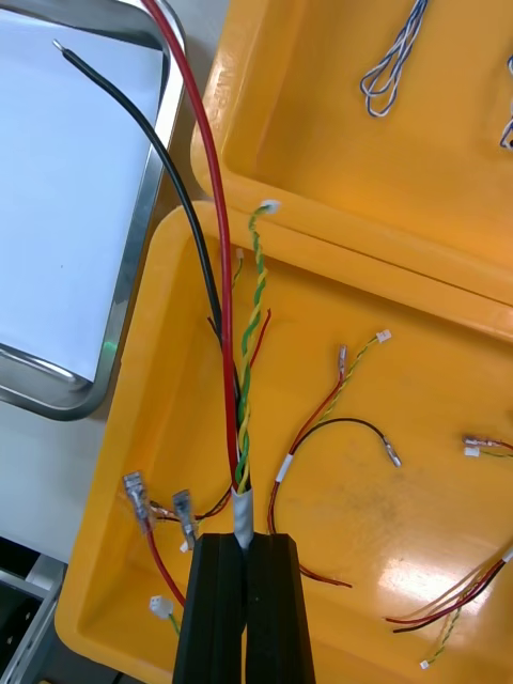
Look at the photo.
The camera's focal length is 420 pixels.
| the spot at pixel <392, 65> camera depth | 22.8 centimetres. |
| depth reading for the spot at pixel <263, 169> | 25.2 centimetres. |
| closer to viewer the spot at pixel <484, 298> vs the spot at pixel <497, 201> | The spot at pixel <484, 298>. |
